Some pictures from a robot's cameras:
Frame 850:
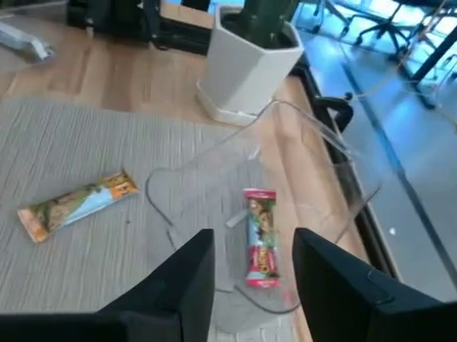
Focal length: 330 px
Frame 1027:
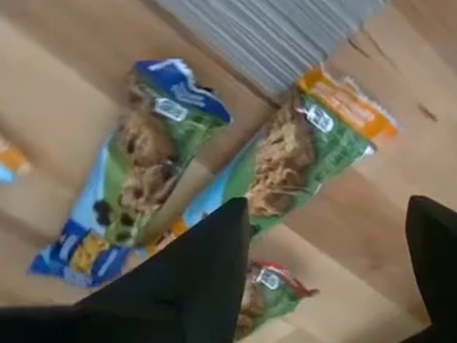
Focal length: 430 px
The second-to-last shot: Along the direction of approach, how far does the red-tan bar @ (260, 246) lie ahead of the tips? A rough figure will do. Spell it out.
ten inches

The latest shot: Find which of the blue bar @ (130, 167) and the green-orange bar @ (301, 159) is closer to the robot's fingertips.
the green-orange bar

